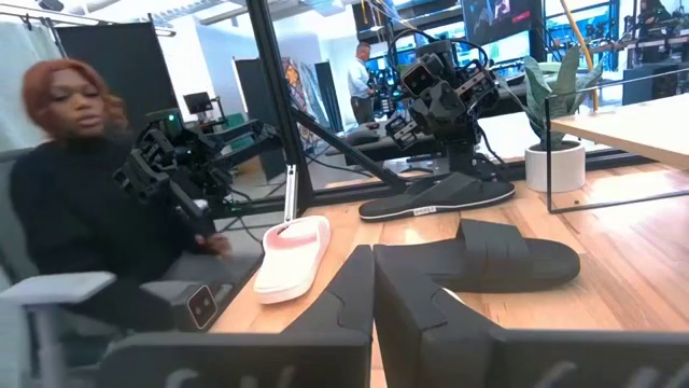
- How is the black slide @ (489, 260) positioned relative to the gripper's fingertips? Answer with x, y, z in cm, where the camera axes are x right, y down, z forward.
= 14.9, 5.0, 27.0
